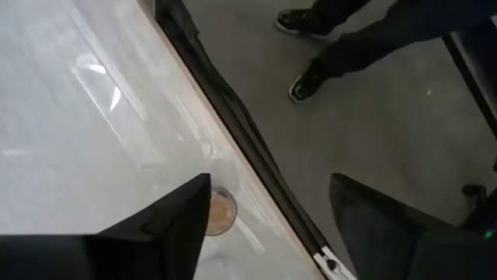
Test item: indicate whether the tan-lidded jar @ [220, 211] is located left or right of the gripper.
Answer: For the tan-lidded jar @ [220, 211], it's left.
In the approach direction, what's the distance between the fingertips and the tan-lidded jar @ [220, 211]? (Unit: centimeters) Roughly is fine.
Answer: 8 centimeters from the fingertips.
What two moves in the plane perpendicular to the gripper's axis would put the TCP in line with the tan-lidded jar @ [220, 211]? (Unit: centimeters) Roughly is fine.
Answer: Shift 3 centimeters left and 7 centimeters down.
